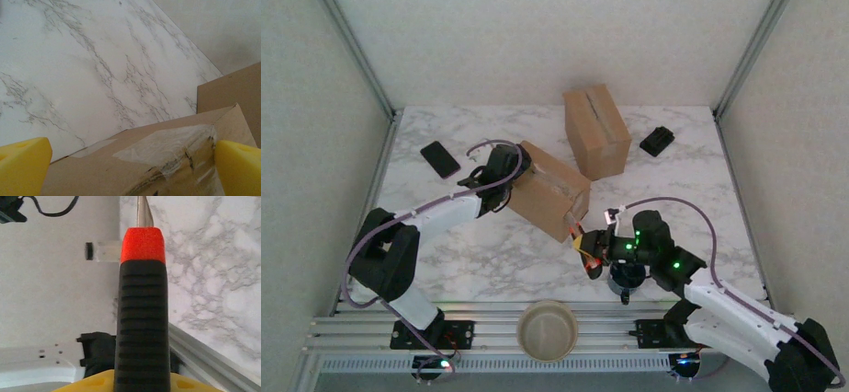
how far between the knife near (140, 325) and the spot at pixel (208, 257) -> 10.6 inches
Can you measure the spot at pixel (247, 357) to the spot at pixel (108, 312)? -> 21.9 inches
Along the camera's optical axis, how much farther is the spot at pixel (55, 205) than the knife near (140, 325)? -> 23.7 inches
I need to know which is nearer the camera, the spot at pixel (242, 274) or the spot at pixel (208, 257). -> the spot at pixel (242, 274)
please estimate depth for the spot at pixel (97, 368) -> 16.1 inches
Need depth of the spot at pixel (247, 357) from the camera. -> 10.2 inches
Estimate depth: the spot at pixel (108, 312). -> 30.7 inches
